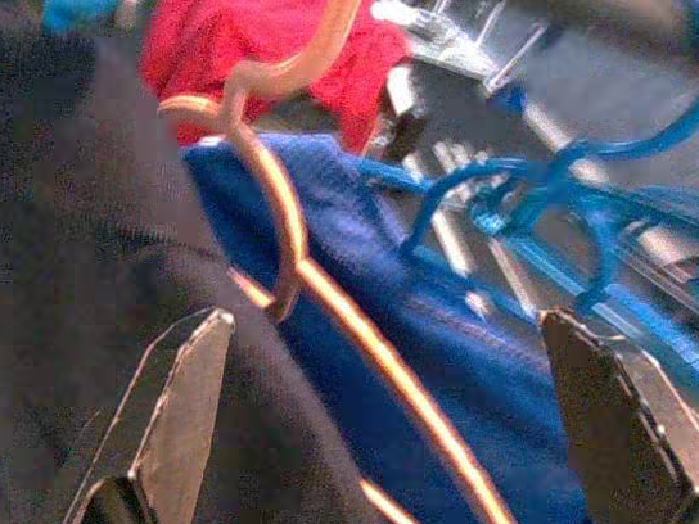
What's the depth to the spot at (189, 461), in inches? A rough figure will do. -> 3
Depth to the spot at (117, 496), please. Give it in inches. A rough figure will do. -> 3
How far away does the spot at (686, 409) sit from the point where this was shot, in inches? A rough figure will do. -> 3
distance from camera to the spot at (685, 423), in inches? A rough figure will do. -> 3
